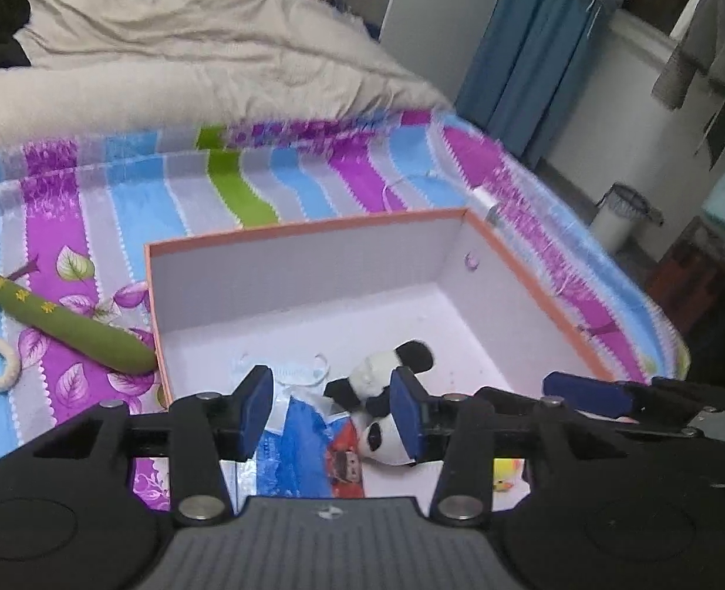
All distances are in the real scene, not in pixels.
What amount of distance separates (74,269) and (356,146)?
468 millimetres

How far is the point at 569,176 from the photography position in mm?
2140

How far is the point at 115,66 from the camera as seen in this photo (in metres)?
0.543

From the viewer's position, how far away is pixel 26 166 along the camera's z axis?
1.417ft

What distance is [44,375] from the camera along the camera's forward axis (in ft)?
1.055

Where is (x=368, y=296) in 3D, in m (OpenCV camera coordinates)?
(0.007, 0.002, 0.499)

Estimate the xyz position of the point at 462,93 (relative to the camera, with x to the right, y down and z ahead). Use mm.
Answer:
(580, -1123, 2250)

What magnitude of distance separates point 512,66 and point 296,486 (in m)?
2.343

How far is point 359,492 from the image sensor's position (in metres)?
0.322

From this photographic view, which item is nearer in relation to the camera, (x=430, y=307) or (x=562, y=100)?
(x=430, y=307)

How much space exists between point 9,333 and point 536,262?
667 mm

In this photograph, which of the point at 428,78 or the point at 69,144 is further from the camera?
the point at 428,78

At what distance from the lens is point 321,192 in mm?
601

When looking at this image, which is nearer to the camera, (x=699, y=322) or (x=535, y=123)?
(x=699, y=322)

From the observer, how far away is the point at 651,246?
1869mm

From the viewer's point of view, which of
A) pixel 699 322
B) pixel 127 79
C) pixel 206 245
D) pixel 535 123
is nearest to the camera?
pixel 206 245

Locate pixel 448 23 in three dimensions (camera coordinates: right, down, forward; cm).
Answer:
(43.9, -130.5, 182.0)

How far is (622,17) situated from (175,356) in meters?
2.224

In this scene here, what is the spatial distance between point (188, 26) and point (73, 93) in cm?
38.2

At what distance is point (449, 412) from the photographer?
0.350 ft

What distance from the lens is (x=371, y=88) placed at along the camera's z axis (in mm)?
763

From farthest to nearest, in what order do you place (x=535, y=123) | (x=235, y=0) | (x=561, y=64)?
(x=535, y=123) → (x=561, y=64) → (x=235, y=0)

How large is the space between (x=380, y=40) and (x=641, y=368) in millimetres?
1717
